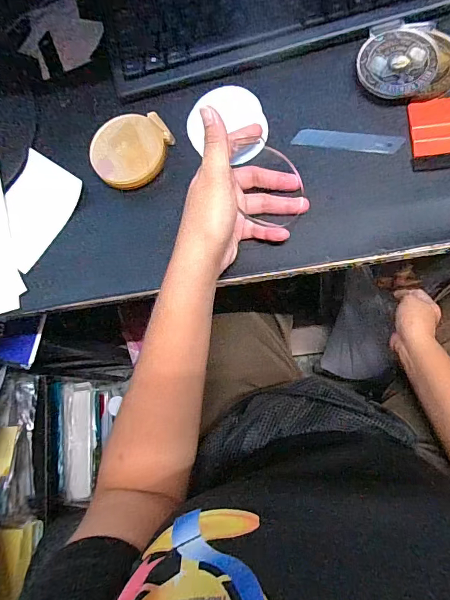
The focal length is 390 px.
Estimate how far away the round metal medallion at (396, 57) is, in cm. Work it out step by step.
Edge pixels: (355, 61), (438, 61)
Actual span: about 8.0 cm
Span in pixels = 438 - 355 = 83 px
Distance = focal length * actual span / span in pixels = 390 * 8.0 / 83 = 37.6 cm
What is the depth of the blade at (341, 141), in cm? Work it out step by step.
Edge pixels: (294, 136), (404, 146)
Actual span: about 10.6 cm
Span in pixels = sqrt((404 - 294)^2 + (146 - 136)^2) = 110 px
Distance = focal length * actual span / span in pixels = 390 * 10.6 / 110 = 37.6 cm
